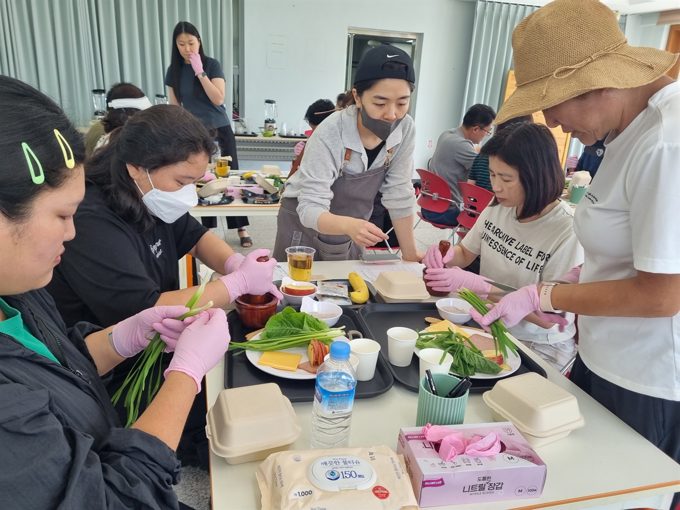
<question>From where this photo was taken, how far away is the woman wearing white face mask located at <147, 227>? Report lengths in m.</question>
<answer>I'd estimate 1.39 metres.</answer>
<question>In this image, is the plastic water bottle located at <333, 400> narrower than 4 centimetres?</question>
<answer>nope</answer>
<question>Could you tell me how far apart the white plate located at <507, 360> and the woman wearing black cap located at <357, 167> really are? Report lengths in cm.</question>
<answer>Roughly 76 centimetres in a straight line.</answer>
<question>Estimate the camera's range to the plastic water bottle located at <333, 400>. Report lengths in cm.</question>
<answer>The plastic water bottle located at <333, 400> sits about 93 centimetres away.</answer>
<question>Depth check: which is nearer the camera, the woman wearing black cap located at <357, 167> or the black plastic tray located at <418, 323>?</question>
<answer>The black plastic tray sits closer.</answer>
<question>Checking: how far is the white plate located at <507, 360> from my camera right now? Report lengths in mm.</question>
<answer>It's 1206 millimetres away.</answer>
